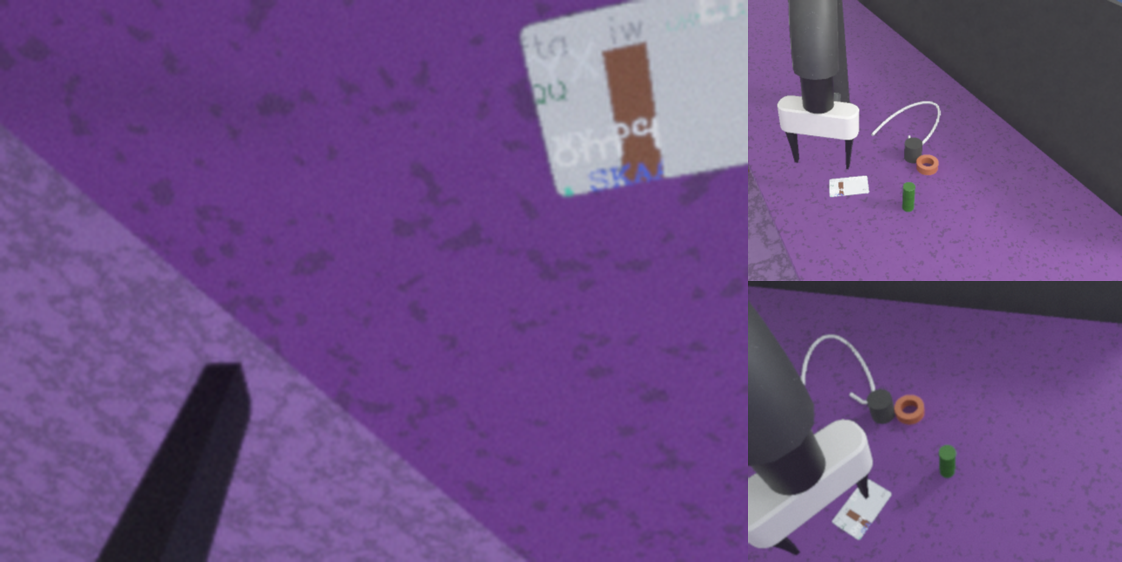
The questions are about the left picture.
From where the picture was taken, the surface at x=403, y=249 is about 22.0 centimetres away.
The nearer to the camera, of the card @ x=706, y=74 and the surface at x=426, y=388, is the card @ x=706, y=74.
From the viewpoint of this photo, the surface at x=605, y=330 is 22.9 centimetres away.
